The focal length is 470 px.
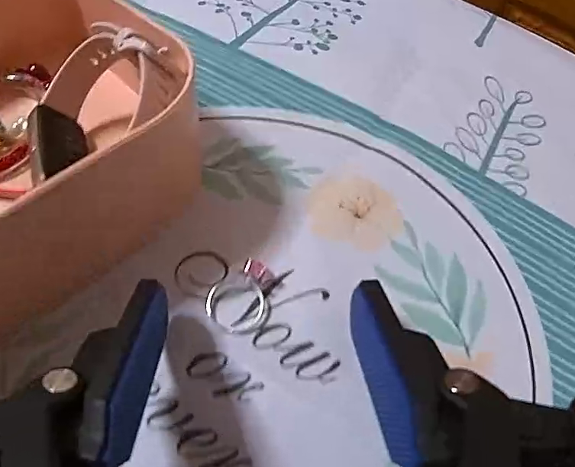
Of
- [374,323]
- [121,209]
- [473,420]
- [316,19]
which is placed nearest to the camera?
[473,420]

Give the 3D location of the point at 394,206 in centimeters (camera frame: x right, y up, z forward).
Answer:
(3.8, 0.9, 16.3)

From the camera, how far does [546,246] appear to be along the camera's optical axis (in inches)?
6.15

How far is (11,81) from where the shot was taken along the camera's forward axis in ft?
0.59

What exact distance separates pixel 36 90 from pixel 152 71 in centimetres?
9.4

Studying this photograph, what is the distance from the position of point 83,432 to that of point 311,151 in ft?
0.43

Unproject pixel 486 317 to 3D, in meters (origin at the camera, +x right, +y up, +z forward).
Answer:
(0.064, -0.028, 0.140)

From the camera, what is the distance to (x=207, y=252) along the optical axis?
14.8 cm

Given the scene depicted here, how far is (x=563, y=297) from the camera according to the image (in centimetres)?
14.4

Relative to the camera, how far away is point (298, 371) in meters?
0.13

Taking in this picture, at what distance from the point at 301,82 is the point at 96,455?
0.560ft

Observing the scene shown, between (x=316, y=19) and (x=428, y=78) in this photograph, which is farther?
(x=316, y=19)

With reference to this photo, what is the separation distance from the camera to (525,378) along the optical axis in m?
0.13

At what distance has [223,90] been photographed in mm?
192

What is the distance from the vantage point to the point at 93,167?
0.354ft

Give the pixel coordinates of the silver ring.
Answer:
[236,306]

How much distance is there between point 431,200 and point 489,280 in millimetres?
37

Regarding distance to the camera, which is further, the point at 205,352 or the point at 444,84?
the point at 444,84
